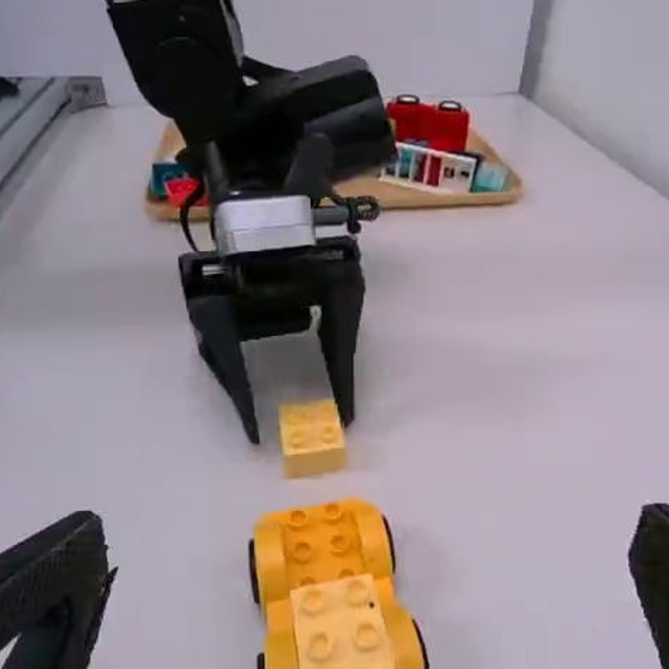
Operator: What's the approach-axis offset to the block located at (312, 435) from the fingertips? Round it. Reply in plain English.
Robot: In the pointing direction, the distance still to close between the jaws and the block located at (312, 435) is 17 cm.
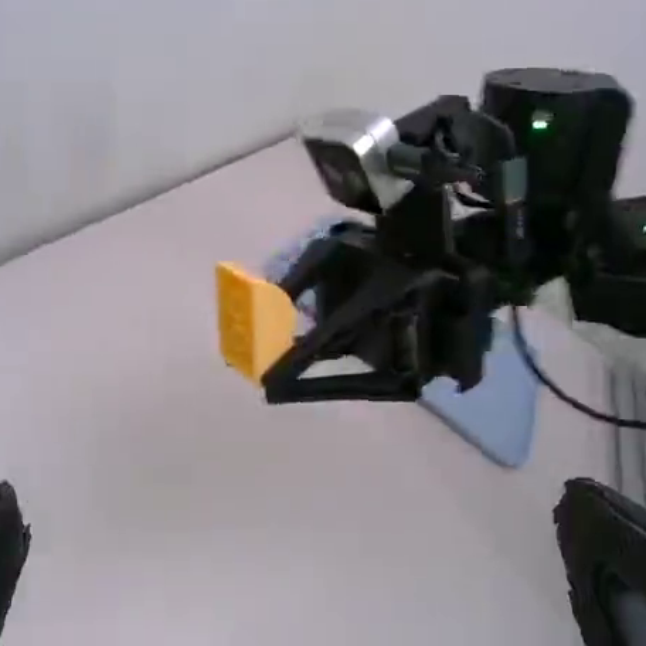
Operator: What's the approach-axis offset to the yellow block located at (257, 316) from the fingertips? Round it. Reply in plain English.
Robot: In the pointing direction, the distance still to close between the jaws and the yellow block located at (257, 316) is 13 cm.
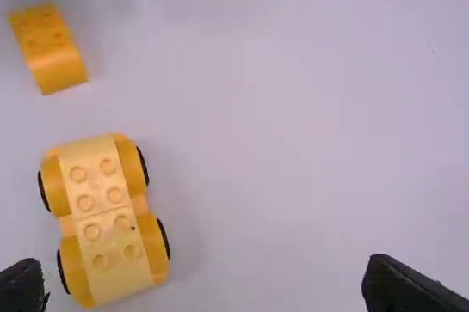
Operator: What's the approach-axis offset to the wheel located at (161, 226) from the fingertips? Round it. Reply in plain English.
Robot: In the pointing direction, the distance still to close between the jaws and the wheel located at (161, 226) is 9 cm.
